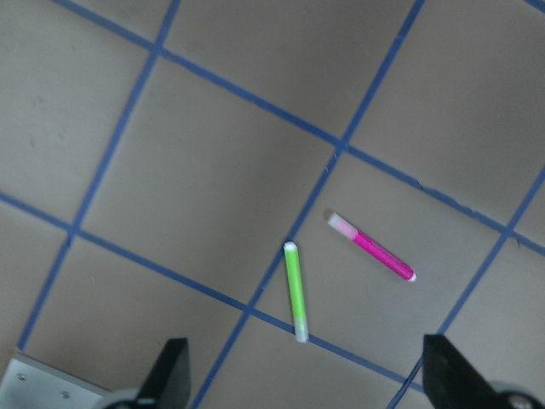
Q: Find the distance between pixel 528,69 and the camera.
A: 45.5 cm or so.
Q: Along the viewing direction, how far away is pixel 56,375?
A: It's about 51.8 cm away.
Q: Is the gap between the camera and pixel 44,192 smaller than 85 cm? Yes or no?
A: yes
